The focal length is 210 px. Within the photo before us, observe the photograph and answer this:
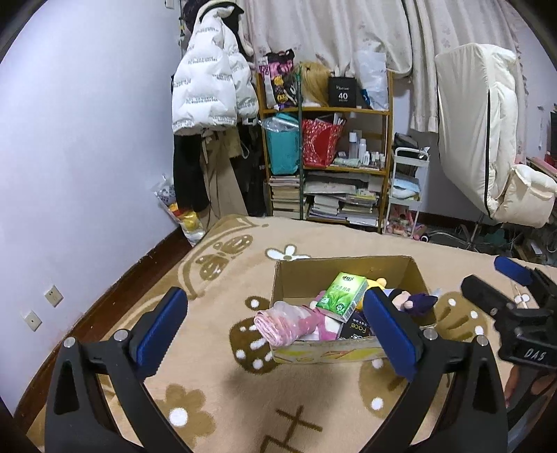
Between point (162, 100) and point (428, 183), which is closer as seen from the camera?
point (162, 100)

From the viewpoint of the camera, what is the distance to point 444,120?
72.9 cm

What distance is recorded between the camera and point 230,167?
3.806 feet

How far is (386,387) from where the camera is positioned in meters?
0.239

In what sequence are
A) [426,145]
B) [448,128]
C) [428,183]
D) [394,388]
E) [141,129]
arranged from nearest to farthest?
[394,388]
[448,128]
[141,129]
[426,145]
[428,183]

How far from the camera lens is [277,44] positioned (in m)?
0.936

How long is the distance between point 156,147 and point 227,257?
0.947 metres

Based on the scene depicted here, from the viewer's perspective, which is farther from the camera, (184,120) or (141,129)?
(141,129)

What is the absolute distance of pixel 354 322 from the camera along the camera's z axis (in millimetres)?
288

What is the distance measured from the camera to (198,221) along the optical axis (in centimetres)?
123.3

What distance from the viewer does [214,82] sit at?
74.1 centimetres

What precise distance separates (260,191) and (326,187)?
0.393 metres

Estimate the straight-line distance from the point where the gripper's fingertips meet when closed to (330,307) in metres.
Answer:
0.203

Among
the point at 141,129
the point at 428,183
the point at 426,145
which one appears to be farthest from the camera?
the point at 428,183

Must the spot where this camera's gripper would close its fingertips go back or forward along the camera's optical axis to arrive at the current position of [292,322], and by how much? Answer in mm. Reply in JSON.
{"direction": "forward", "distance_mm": 109}

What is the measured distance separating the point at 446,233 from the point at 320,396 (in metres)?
1.445

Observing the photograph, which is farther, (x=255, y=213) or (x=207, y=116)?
(x=255, y=213)

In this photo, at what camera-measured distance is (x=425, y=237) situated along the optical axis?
1128mm

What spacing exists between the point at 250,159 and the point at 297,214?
442mm

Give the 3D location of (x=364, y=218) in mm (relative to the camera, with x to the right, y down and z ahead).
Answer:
(529, -54, 1201)

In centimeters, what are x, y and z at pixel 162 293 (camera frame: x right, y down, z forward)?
(-27.5, 16.1, 45.3)

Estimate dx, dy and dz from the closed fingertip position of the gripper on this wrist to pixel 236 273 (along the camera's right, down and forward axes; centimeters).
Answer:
(-8.9, 7.0, 34.7)

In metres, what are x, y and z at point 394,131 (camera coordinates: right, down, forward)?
(0.735, -0.590, 1.085)

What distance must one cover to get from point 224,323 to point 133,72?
4.326 ft

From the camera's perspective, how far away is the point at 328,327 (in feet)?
0.996

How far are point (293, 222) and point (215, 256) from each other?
26.3 cm

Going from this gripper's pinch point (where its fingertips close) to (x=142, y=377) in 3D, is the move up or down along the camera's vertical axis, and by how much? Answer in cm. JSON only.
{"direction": "down", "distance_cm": 2.1}
